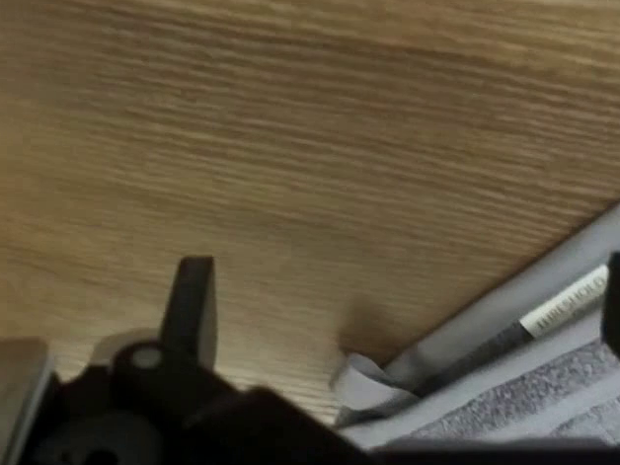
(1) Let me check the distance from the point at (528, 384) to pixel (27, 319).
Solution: roughly 230 mm
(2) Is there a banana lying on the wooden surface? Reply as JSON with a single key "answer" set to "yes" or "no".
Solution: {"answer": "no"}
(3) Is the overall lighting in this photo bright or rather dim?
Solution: Rather dim
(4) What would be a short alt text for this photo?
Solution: Grey fabric item on a wood-grain surface, seen past a dark gripper
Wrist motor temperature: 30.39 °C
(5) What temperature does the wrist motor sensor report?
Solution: 30.39 °C
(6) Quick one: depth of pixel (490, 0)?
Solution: roughly 268 mm
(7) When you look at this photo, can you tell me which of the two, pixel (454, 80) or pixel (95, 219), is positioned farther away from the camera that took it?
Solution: pixel (95, 219)
